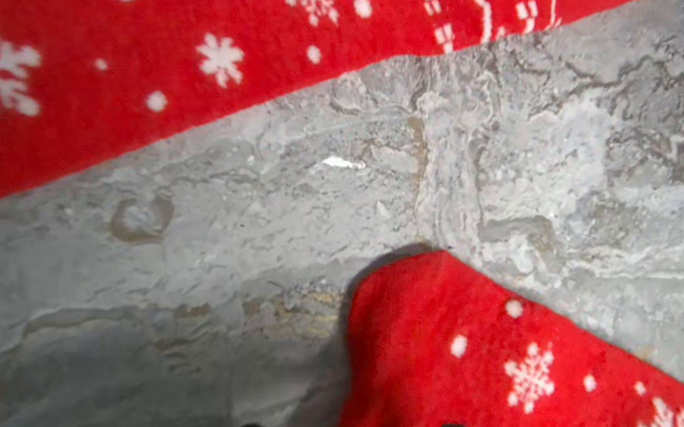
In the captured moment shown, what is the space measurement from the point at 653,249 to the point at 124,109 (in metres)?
0.162

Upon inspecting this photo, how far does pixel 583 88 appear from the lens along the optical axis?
138 mm

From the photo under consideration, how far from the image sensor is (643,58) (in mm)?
145

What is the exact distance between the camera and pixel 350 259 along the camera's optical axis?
117 millimetres

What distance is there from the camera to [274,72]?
113 millimetres

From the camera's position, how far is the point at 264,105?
0.382 feet

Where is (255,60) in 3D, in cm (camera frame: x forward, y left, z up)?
(11.2, 2.2, 3.7)

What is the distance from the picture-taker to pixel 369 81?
0.123m

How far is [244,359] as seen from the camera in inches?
4.29

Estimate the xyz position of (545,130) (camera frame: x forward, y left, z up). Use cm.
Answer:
(13.4, -6.4, 2.5)

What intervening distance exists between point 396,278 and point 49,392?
0.084m

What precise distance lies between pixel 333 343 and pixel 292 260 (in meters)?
0.023

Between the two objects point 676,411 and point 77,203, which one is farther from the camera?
point 676,411

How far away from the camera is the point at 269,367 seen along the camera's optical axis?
0.110 metres

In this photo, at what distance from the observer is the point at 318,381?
0.113m

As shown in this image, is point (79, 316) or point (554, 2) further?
point (554, 2)

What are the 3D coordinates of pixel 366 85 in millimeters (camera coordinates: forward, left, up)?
(123, -7, 34)

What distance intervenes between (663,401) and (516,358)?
2.11 inches

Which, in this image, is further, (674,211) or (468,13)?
(674,211)

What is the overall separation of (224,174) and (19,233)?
0.047 metres

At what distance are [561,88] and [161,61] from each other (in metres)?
0.119
